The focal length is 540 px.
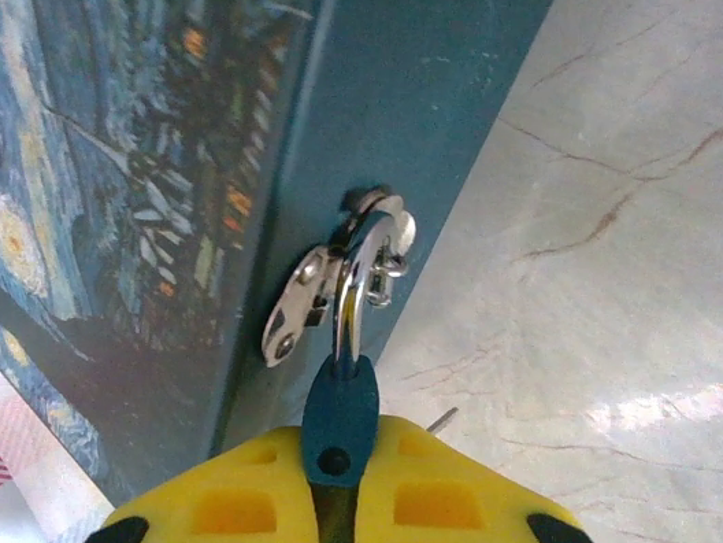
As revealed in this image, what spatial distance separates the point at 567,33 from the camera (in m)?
0.10

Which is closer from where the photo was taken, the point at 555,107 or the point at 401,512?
the point at 401,512

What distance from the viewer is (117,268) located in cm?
8.5

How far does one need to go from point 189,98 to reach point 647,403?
4.48 inches

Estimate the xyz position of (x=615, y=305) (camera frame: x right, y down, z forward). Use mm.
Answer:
(54, 7, 118)

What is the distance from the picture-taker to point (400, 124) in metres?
0.08

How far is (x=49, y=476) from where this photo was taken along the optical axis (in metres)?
0.46

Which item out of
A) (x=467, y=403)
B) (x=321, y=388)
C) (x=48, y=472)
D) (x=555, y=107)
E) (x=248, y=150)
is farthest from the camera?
(x=48, y=472)

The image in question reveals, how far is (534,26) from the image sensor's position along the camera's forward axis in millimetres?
101

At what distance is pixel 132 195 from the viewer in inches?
2.93

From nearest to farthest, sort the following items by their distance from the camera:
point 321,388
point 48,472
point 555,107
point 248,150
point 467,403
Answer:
point 248,150 → point 321,388 → point 555,107 → point 467,403 → point 48,472

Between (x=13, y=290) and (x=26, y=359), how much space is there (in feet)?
0.07

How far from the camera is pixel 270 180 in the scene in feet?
0.20

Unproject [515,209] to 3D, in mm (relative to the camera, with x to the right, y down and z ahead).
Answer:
(34, -14, 122)

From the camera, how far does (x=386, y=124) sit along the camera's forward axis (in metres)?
0.07

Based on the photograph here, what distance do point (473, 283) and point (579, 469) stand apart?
54 millimetres

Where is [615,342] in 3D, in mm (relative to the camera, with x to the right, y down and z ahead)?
(55, 15, 121)

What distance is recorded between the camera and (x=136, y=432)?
10.4 centimetres

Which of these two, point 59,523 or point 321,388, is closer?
point 321,388

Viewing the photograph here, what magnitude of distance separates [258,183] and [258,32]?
16 mm

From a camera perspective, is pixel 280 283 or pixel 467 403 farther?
pixel 467 403

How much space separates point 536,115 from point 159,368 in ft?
0.29

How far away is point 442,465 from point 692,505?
0.08 metres
